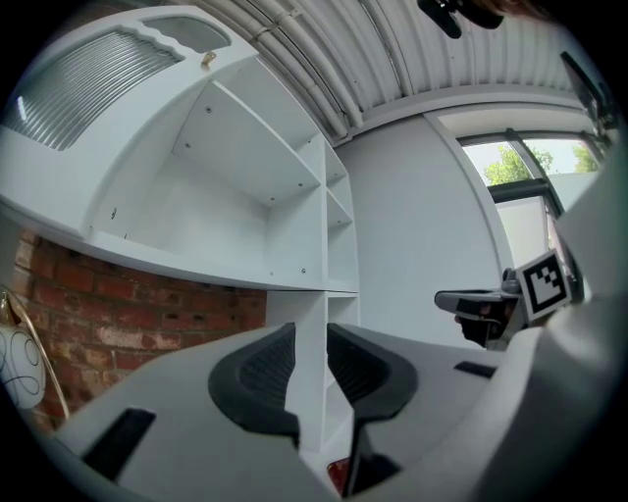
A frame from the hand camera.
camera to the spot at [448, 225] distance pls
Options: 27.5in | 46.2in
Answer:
27.5in
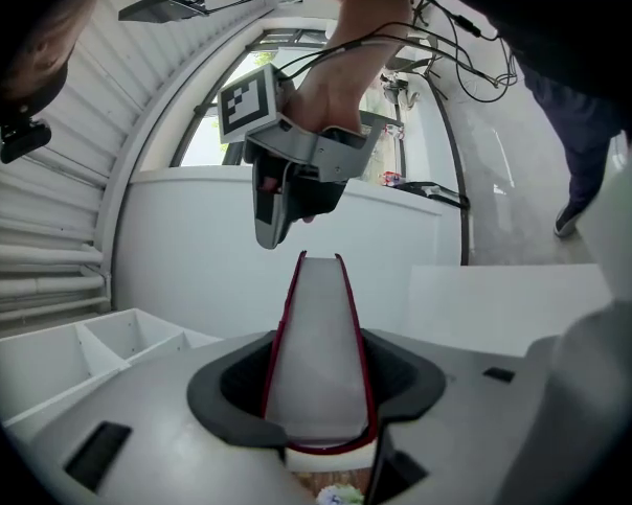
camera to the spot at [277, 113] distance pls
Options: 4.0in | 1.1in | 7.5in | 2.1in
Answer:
4.0in
